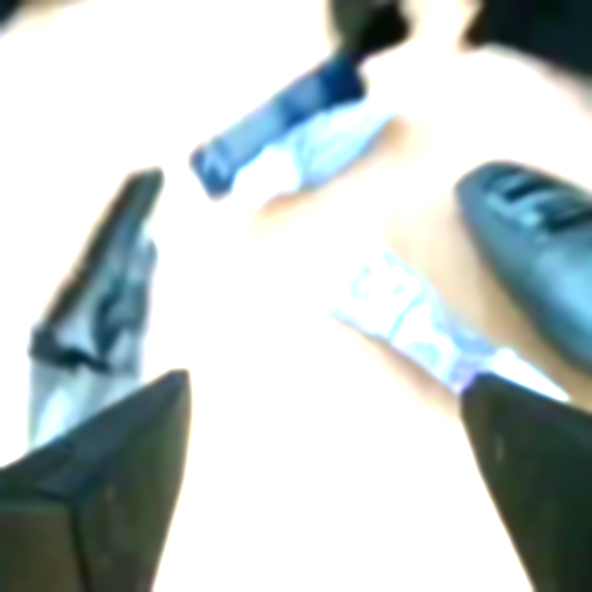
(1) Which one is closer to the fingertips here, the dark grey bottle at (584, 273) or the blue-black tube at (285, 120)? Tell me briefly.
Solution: Closer one's the dark grey bottle.
